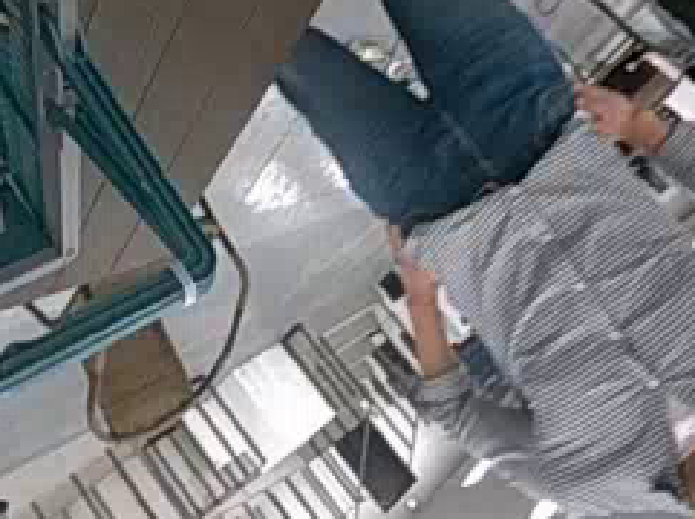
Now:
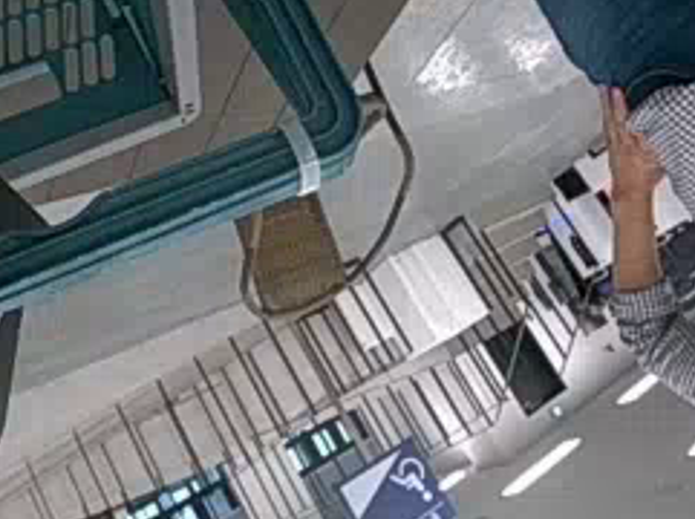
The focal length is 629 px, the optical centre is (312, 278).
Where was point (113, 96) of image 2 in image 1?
[4, 246]
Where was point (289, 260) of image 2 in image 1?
[135, 383]
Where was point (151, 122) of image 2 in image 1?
[38, 264]
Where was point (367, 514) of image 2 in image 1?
out of view
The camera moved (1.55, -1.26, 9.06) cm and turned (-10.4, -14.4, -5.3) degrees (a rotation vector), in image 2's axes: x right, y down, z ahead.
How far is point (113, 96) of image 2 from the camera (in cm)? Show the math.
Match in image 1: (4, 246)
Lens distortion: small
Without the rotation = (4, 246) rotated by (10.4, 14.4, 5.3) degrees = (185, 116)
Disparity in x = 185 - 113 = 72 px
Pixels from centre = 185 - 312 = -127 px
Depth = (focal length * move right - pixels from centre * move ahead) / disparity = (629 * 1.55 - (-127) * 9.06) / 72 = (974.95 - (-1150.62)) / 72 = 2125.57 / 72 = 29.5 cm
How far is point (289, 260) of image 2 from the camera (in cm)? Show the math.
Match in image 1: (135, 383)
Lens distortion: small
Without the rotation = (135, 383) rotated by (10.4, 14.4, 5.3) degrees = (296, 257)
Disparity in x = 296 - 289 = 7 px, too small to triangulate
Estimated depth ≈ 186.0 cm
